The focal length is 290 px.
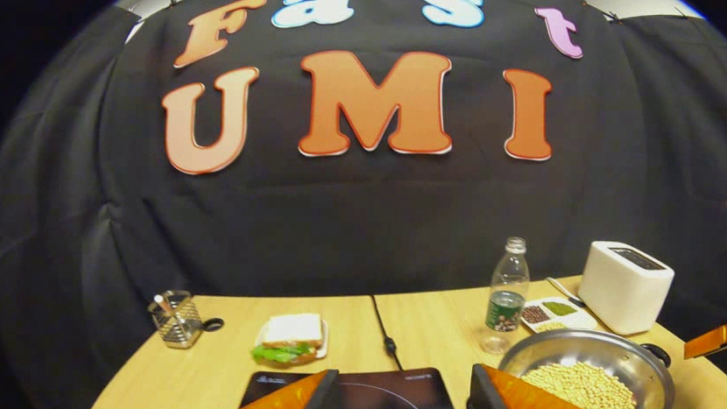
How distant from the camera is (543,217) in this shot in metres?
0.59

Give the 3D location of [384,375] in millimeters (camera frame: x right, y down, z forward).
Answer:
(23, 265, 319)

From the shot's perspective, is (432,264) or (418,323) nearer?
(418,323)

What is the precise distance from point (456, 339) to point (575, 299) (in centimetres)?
36.1

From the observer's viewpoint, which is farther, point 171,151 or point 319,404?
point 171,151

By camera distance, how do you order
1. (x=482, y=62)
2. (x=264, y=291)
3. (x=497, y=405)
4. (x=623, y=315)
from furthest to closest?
1. (x=264, y=291)
2. (x=482, y=62)
3. (x=623, y=315)
4. (x=497, y=405)

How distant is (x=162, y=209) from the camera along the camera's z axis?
67.1 cm

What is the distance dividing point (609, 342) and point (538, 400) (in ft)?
1.25

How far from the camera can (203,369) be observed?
1.197 ft

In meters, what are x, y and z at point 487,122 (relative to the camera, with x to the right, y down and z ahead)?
(0.276, -0.226, 0.578)

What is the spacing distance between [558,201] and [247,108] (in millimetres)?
802

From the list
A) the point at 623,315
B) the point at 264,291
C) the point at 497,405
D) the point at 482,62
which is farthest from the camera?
the point at 264,291

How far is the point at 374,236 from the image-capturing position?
0.67 meters

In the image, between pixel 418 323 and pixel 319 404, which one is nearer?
pixel 319 404

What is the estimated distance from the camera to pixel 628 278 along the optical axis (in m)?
0.34

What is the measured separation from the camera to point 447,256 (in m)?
0.66

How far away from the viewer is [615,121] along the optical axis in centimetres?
48.9

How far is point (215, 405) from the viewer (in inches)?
10.87

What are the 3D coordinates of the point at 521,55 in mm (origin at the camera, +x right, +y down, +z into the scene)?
(371, -449, 531)

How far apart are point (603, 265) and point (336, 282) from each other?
2.172ft

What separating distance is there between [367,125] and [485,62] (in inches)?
13.41

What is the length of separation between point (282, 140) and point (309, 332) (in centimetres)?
47.1

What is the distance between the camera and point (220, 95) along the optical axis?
60.3 centimetres
